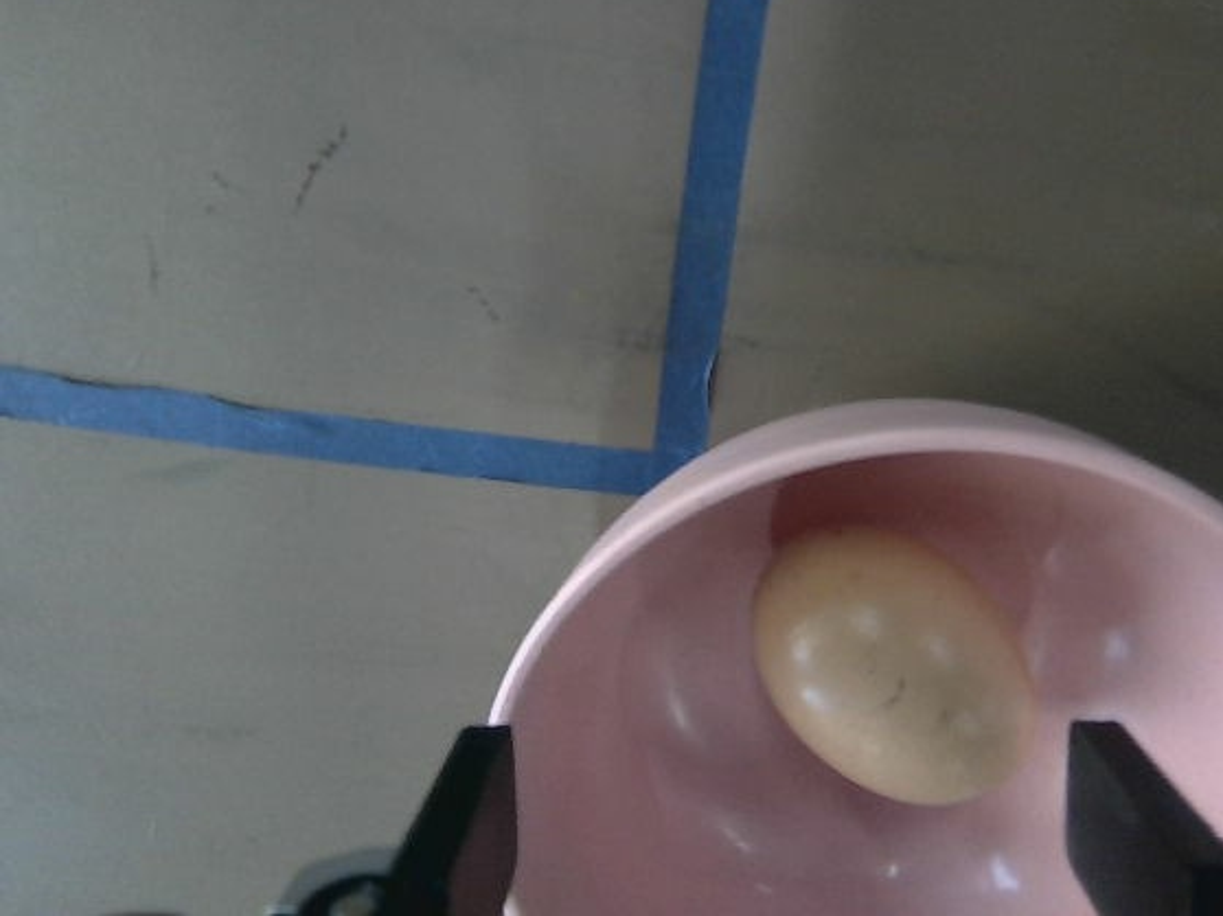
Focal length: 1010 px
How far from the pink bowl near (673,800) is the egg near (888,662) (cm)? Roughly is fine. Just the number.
5
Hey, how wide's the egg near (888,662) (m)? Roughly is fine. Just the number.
0.06
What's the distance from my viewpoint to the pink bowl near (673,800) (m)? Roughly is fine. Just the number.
0.19
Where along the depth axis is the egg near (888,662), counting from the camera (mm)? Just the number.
187
